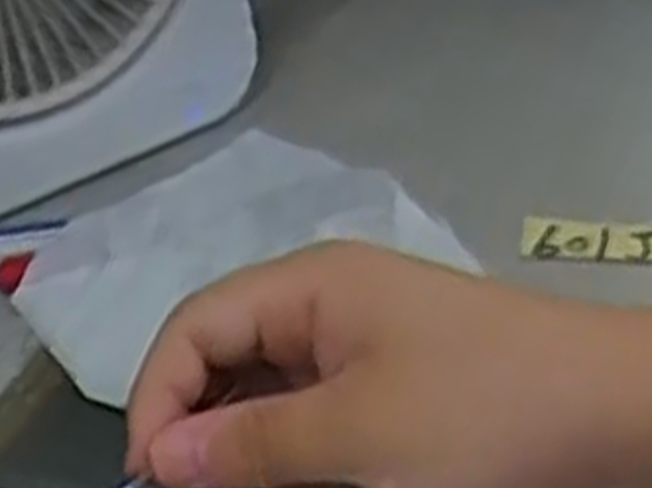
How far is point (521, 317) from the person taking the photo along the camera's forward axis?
37.2cm

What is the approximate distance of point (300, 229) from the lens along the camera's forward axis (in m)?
0.52

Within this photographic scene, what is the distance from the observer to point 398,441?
14.75 inches

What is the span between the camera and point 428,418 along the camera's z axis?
1.225 feet

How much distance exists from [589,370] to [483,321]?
0.092 feet

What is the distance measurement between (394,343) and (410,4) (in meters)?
0.38

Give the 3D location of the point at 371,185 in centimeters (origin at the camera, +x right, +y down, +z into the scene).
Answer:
(1.6, -2.0, 51.7)

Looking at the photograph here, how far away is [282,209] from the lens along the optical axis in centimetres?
54.1

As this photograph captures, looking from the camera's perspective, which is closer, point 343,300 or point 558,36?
point 343,300

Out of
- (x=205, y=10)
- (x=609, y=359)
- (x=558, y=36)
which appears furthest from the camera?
(x=558, y=36)

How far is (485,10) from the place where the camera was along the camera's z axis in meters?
0.71

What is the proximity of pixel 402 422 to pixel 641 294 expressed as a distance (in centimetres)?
18.1

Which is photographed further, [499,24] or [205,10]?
[499,24]

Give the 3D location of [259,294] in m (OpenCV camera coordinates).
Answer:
(-0.017, 0.013, 0.389)

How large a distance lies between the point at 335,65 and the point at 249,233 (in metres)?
0.17

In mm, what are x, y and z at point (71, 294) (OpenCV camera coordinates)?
(-89, 18, 528)

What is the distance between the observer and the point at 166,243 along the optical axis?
0.53m

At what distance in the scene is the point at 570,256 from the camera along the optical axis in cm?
54.1

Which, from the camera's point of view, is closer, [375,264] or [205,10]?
[375,264]

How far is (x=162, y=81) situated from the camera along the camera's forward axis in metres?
0.64

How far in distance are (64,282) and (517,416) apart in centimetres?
21.7

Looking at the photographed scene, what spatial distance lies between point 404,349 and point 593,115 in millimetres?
296

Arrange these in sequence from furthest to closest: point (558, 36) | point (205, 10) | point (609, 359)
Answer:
point (558, 36), point (205, 10), point (609, 359)
